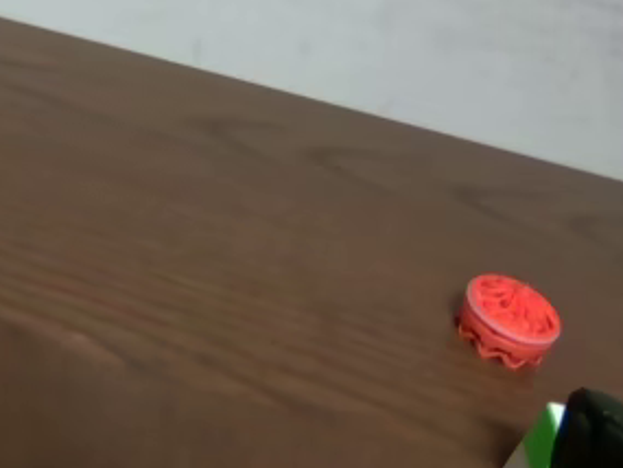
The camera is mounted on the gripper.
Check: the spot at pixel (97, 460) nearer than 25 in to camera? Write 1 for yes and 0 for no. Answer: 1
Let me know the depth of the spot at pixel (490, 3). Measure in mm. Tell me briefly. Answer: The camera sees the spot at pixel (490, 3) at a depth of 567 mm.
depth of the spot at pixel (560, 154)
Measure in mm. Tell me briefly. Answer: Measured from the camera, the spot at pixel (560, 154) is 645 mm away.
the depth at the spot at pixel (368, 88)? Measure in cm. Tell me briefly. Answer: The spot at pixel (368, 88) appears at a camera distance of 60.9 cm.
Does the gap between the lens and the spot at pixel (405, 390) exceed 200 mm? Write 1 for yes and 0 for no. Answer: 1
